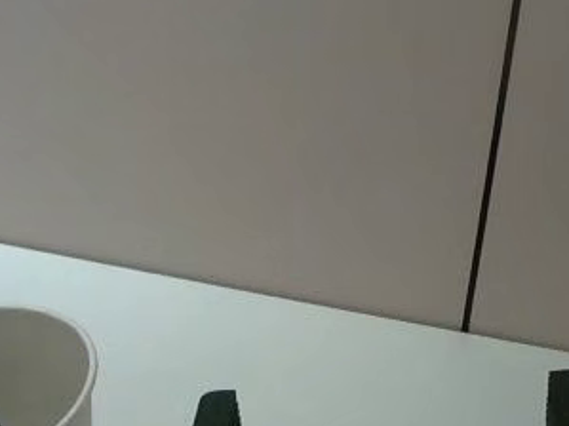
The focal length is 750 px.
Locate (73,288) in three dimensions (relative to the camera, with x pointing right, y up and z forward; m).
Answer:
(-0.137, -0.049, 0.514)

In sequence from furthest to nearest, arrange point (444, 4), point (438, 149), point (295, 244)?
point (295, 244)
point (438, 149)
point (444, 4)

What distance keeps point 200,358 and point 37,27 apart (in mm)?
219

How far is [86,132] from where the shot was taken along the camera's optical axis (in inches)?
19.17

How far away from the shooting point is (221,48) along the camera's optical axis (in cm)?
42.6

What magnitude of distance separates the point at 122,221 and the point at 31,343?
213 millimetres

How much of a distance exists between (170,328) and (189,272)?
0.166 feet

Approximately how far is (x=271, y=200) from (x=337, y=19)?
12.6cm

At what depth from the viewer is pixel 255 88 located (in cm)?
43.3

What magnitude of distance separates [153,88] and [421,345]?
225 millimetres

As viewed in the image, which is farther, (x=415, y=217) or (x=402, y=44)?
(x=415, y=217)

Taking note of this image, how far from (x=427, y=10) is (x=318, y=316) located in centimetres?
20.9

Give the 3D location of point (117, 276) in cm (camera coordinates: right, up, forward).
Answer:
(-11.1, -4.2, 52.3)

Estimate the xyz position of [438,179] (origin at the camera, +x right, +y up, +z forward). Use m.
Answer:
(0.089, 0.019, 0.425)

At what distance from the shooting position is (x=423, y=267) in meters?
0.46

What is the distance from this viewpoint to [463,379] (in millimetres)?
436

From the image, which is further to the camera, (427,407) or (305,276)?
(305,276)

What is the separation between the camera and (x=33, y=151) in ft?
1.67

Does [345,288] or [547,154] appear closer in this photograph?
[547,154]

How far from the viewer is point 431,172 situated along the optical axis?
424 millimetres

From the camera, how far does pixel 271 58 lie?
420mm

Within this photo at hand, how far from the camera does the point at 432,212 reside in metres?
0.44

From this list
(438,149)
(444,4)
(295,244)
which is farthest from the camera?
(295,244)
